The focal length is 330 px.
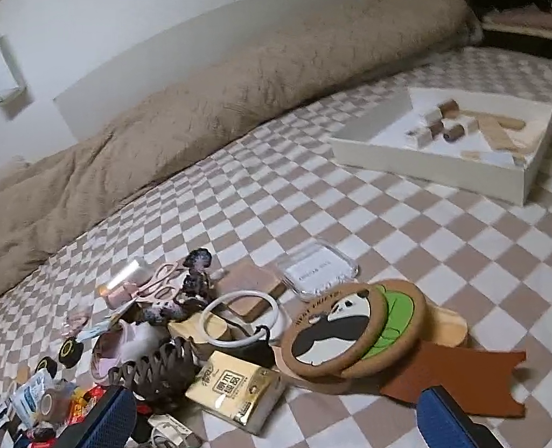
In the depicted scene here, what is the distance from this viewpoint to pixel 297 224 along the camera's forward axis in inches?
17.81

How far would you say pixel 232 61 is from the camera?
0.863m

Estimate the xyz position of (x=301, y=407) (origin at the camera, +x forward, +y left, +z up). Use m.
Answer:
(0.232, -0.021, -0.143)

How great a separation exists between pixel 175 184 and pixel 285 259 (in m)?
0.498

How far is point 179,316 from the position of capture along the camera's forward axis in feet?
1.113

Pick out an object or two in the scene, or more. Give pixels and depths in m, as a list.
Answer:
- beige duvet [195, 105]: 0.843 m
- tissue pack [240, 391]: 0.237 m
- shallow white tray [431, 162]: 0.391 m

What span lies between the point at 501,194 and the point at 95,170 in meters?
0.933

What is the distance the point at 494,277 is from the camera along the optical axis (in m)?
0.259

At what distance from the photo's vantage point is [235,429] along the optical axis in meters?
0.235

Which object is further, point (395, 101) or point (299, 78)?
point (299, 78)

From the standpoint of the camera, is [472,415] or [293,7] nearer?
[472,415]

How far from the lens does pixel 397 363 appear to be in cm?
20.6

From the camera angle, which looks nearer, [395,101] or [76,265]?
[395,101]

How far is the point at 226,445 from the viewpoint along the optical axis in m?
0.224

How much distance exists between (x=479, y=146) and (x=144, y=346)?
0.533 meters

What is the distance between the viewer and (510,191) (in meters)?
0.317

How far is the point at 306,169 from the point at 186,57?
29.73 inches

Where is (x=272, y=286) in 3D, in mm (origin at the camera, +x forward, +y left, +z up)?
(356, 4, -68)
